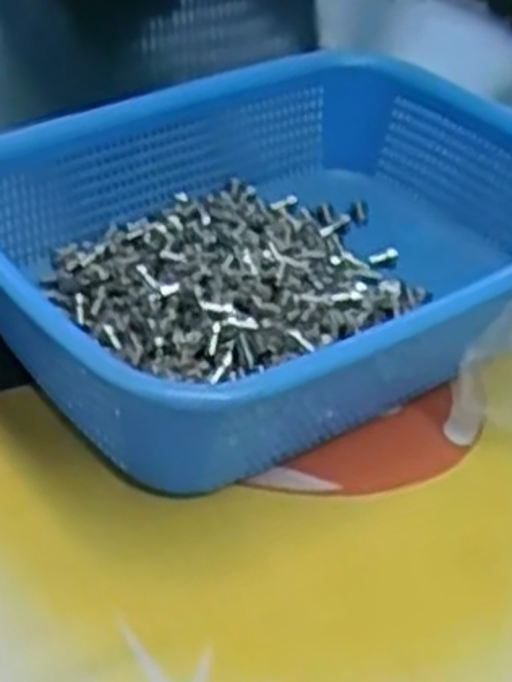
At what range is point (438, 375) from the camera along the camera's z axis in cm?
46.8

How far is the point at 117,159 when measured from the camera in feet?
1.760

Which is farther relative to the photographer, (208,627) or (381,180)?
(381,180)

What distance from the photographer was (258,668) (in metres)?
0.372

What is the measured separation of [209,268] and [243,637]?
0.182m

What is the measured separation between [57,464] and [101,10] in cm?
52.3

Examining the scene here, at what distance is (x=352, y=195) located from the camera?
597 millimetres

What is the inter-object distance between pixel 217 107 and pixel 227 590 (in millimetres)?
269

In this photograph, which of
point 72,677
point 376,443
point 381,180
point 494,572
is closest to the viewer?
point 72,677

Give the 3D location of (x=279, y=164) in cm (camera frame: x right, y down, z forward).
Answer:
(1.3, -9.8, 59.7)

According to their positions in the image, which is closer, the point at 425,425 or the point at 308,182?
the point at 425,425

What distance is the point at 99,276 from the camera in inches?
20.02

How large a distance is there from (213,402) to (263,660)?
3.41 inches

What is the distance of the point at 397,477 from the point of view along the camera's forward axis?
44.9cm

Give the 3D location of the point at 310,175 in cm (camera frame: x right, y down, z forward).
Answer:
(3.1, -9.3, 60.7)

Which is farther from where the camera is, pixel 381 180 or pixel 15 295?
pixel 381 180

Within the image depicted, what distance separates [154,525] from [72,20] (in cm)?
55.1

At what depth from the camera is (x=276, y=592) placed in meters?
0.398

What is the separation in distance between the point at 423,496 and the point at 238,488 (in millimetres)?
73

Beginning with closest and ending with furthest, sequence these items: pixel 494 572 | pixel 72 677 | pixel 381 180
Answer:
pixel 72 677 < pixel 494 572 < pixel 381 180

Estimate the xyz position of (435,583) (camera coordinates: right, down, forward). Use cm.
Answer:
(6.4, 8.7, 40.9)

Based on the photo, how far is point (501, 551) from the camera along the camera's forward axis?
424 mm

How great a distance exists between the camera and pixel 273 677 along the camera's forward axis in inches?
14.57
